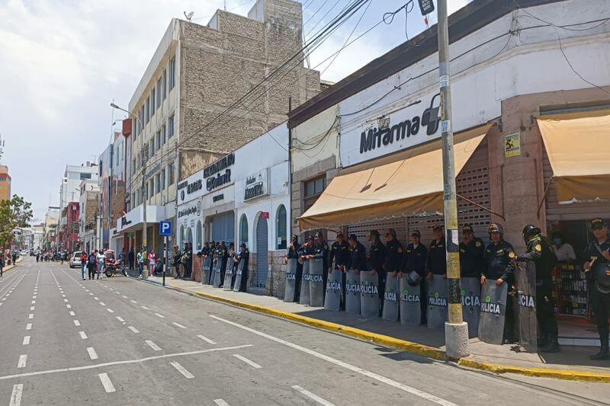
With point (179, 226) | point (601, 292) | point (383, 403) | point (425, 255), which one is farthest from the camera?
point (179, 226)

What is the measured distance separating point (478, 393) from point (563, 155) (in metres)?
4.22

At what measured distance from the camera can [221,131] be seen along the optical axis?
3312 centimetres

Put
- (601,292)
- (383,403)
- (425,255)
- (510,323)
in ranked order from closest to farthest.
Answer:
(383,403), (601,292), (510,323), (425,255)

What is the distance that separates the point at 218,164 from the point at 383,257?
1558 centimetres

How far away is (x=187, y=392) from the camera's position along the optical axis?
18.8 ft

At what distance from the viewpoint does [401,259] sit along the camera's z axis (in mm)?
10836

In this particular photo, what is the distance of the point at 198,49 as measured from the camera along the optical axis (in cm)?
3316

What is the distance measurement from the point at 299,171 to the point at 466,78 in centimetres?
787

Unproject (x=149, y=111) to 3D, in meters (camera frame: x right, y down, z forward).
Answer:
(-14.65, -8.59, 43.06)

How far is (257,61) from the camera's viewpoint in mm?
35875

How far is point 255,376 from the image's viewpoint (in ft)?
21.1

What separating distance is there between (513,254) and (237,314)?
306 inches

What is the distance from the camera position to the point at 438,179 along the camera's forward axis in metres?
8.99

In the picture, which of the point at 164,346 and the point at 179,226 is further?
the point at 179,226

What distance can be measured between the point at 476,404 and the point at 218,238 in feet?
70.3

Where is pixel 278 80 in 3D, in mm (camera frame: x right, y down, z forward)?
(-2031, -9480, 35406)

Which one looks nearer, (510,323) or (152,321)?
(510,323)

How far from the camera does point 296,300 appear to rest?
15.0 metres

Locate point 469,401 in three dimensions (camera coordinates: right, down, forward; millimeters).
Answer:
(1929, 2327, 5383)

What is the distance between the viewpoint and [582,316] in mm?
9250

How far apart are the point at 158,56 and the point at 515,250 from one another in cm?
3516
